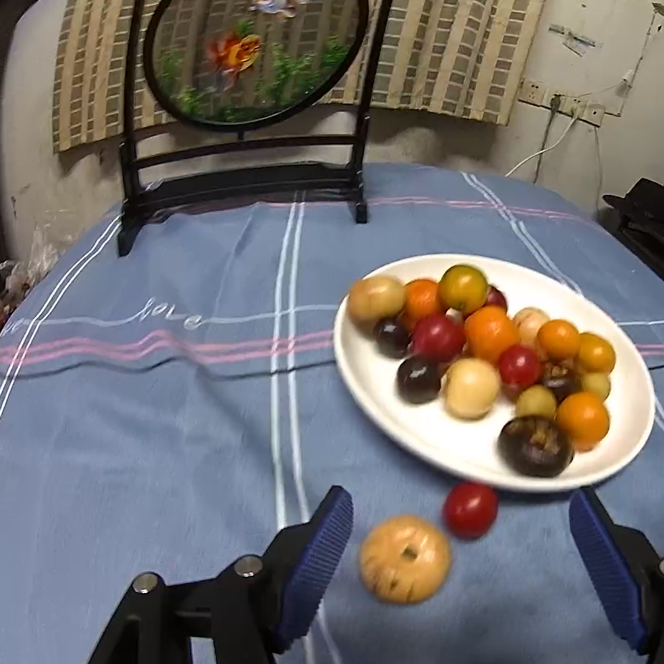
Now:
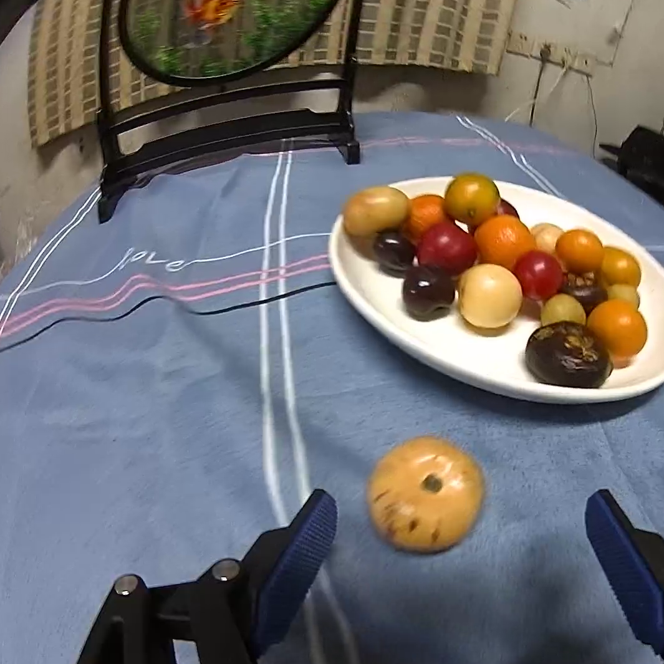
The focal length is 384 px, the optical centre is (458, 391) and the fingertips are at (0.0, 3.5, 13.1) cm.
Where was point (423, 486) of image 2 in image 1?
[403, 555]
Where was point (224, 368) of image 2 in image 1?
[241, 436]
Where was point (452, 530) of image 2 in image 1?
[424, 589]
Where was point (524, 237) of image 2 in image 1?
[508, 330]
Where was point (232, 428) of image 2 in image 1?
[248, 491]
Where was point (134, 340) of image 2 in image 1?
[156, 396]
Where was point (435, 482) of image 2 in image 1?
[413, 552]
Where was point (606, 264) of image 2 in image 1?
[583, 351]
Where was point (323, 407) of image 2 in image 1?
[325, 479]
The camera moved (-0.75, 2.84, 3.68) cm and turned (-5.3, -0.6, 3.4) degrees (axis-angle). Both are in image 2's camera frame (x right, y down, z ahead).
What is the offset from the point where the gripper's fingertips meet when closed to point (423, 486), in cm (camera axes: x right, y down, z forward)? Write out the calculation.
In image 1: (403, 555)
Lens distortion: too large to triangulate
Depth ≈ 13.2 cm
Right of the camera ≈ -1.3 cm
Down from the camera ≈ 3.4 cm
Offset = (right, down, depth) - fingertips = (-1.3, 3.4, 13.2) - (0.0, 3.5, 13.1) = (-1.3, -0.1, 0.1) cm
Between the fingers? yes
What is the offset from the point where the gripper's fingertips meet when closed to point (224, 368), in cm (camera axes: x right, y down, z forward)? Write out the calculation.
In image 1: (241, 436)
Lens distortion: too large to triangulate
Depth ≈ 16.9 cm
Right of the camera ≈ -12.0 cm
Down from the camera ≈ -1.2 cm
Offset = (right, down, depth) - fingertips = (-12.0, -1.2, 16.9) - (0.0, 3.5, 13.1) = (-12.0, -4.7, 3.8) cm
Between the fingers? no
